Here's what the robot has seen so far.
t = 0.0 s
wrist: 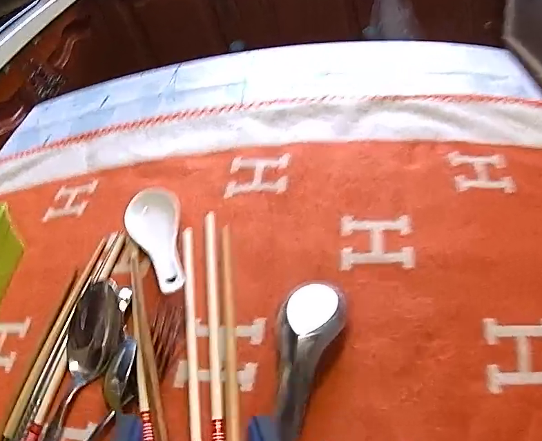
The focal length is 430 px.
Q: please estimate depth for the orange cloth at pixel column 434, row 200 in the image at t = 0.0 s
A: Approximately 282 millimeters.
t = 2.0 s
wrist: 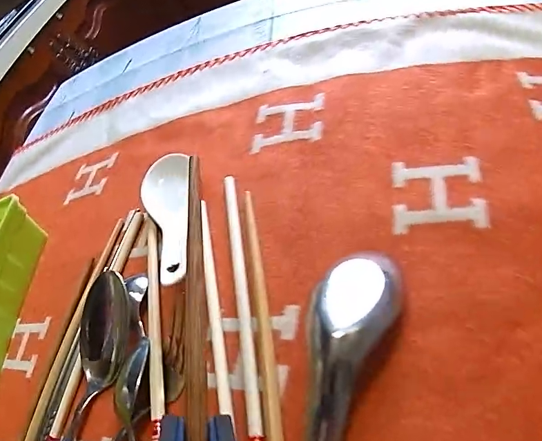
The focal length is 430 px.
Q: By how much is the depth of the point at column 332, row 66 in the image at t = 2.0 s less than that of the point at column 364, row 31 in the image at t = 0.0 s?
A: 774 millimeters.
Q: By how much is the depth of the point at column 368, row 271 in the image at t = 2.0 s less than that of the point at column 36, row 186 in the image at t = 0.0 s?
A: 224 millimeters.
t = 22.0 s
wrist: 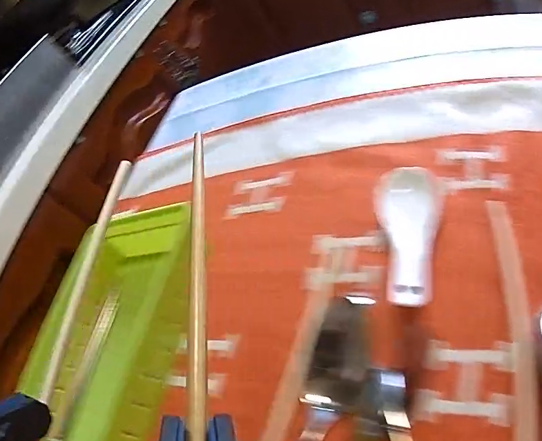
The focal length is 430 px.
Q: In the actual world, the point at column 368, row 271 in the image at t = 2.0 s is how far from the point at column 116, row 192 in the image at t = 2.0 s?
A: Approximately 207 millimeters.
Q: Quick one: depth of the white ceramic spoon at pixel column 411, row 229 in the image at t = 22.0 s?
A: Approximately 253 millimeters.
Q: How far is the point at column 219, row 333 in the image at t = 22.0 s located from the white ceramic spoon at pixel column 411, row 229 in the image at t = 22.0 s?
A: Approximately 145 millimeters.
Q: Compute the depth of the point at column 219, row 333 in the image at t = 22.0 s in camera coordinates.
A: Approximately 277 millimeters.
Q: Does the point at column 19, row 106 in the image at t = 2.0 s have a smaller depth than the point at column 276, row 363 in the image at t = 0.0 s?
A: No.
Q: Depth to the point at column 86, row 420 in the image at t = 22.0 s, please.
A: Approximately 275 millimeters.
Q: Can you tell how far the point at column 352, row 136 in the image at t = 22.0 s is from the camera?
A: Approximately 348 millimeters.
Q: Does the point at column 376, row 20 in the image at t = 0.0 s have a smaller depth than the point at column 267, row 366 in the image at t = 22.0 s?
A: No.
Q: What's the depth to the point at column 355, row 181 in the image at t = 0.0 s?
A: Approximately 306 millimeters.
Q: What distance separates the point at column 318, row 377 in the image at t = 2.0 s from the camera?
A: Approximately 144 millimeters.
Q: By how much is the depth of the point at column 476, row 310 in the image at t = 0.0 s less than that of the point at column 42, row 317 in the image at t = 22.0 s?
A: 229 millimeters.
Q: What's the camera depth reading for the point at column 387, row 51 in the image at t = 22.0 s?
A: Approximately 421 millimeters.
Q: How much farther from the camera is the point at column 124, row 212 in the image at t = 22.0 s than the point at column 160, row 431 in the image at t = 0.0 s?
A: 251 millimeters.
